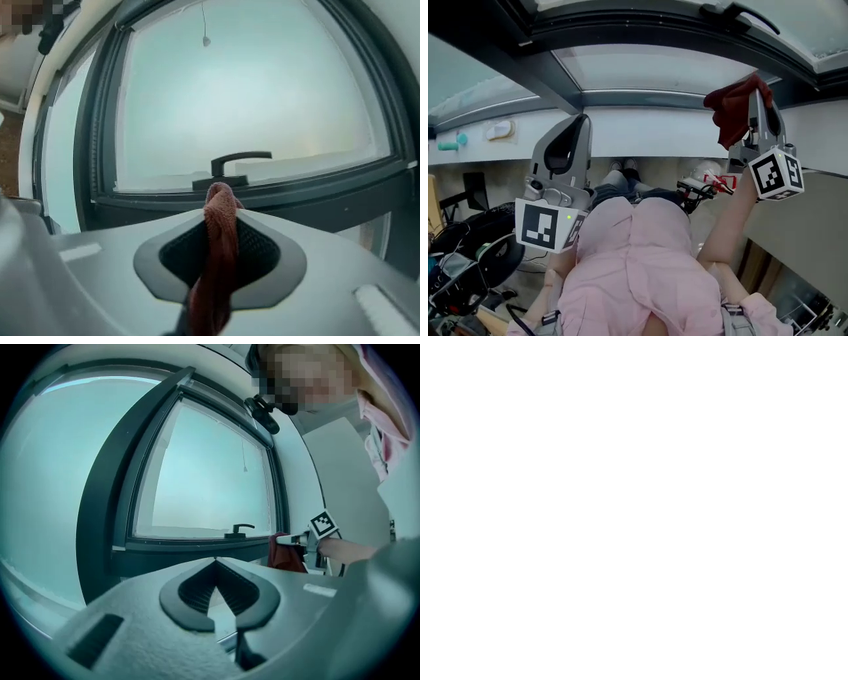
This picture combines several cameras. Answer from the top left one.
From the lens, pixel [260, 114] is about 0.271 m away.
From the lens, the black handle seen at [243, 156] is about 0.248 m away.
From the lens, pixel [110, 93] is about 0.404 m away.
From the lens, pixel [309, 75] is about 0.223 m away.
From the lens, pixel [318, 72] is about 0.213 m away.
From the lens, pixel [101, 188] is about 0.389 m away.
